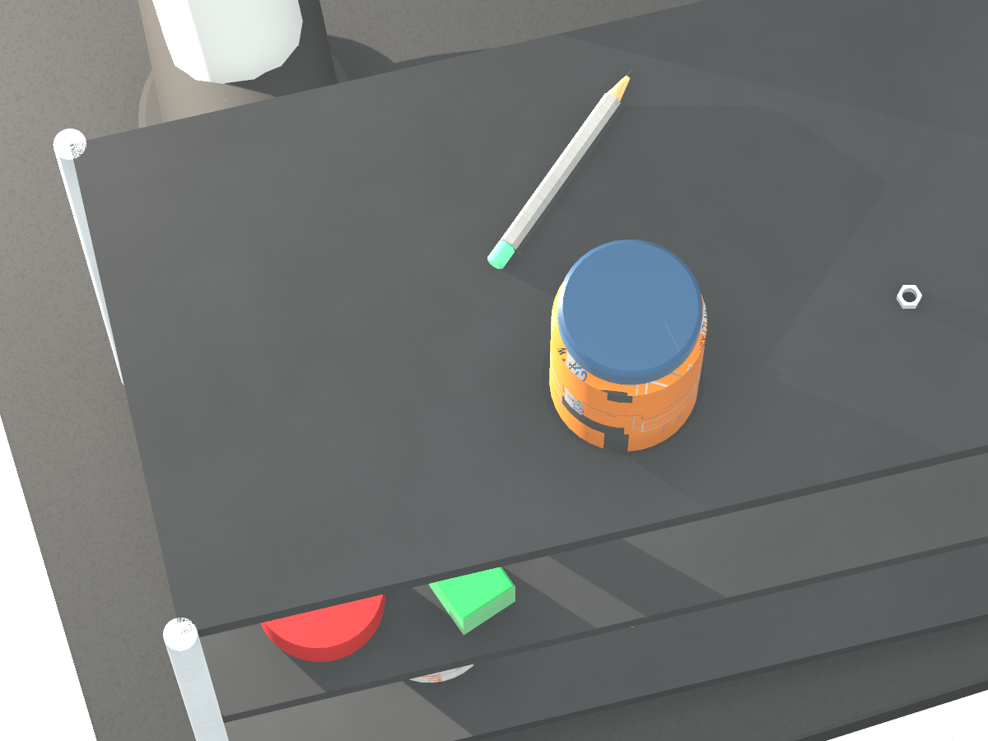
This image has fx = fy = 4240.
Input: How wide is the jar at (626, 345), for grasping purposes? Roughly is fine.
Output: 6 centimeters
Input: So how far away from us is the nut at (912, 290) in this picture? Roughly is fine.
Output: 189 centimeters
